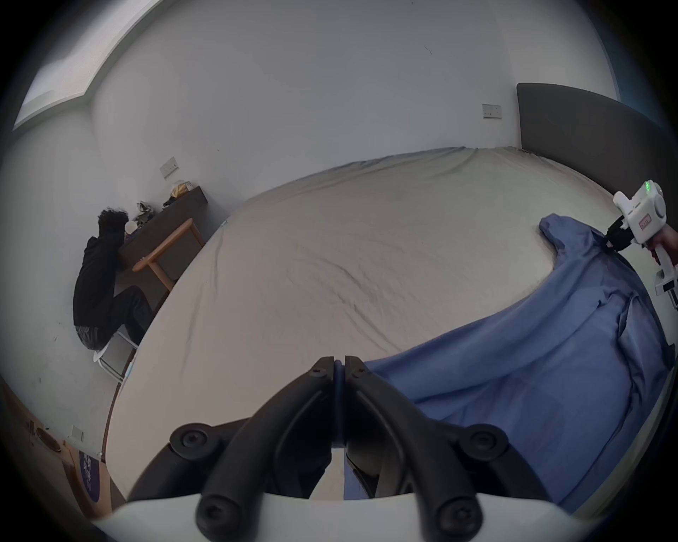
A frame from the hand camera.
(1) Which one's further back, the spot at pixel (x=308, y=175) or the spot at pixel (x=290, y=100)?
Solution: spot at pixel (x=308, y=175)
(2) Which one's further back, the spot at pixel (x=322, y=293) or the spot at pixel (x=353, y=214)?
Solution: spot at pixel (x=353, y=214)
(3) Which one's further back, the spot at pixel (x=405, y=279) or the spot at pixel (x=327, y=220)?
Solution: spot at pixel (x=327, y=220)
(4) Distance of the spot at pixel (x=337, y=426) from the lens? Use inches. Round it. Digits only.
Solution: 3
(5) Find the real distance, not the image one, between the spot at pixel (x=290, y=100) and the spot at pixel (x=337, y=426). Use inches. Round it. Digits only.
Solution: 50
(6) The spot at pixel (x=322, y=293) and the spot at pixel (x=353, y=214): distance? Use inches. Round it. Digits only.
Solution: 11
